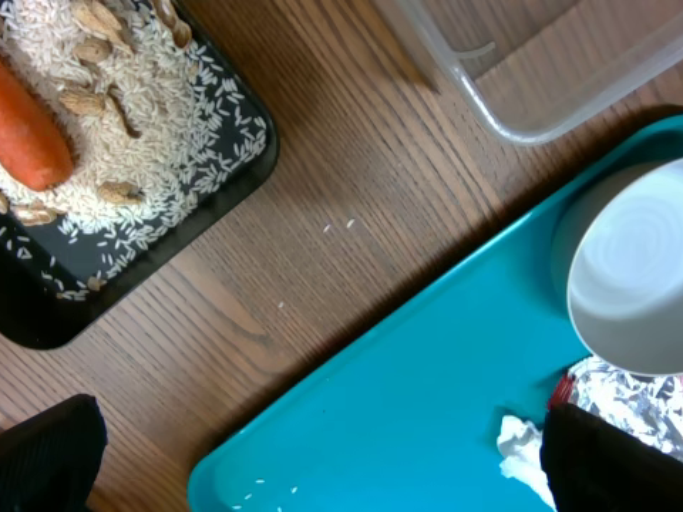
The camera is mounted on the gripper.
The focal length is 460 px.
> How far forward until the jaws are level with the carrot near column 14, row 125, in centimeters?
15
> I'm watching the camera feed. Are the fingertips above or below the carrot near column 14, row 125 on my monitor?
below
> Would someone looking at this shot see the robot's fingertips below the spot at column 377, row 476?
no
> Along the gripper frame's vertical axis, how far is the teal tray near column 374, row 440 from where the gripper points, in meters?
down 0.18
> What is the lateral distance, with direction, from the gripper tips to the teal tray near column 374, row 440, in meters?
right 0.03
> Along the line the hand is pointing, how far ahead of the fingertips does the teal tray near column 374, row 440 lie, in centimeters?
16
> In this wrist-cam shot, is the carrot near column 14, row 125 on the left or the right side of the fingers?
left
